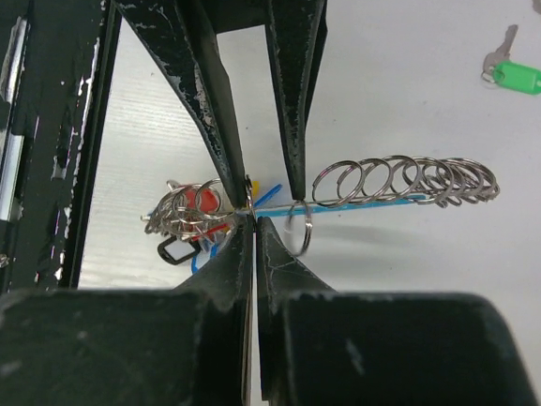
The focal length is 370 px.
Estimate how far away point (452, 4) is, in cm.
32.1
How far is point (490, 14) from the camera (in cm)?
32.2
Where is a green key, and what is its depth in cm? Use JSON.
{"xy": [521, 78], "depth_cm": 31.4}
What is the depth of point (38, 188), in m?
0.29
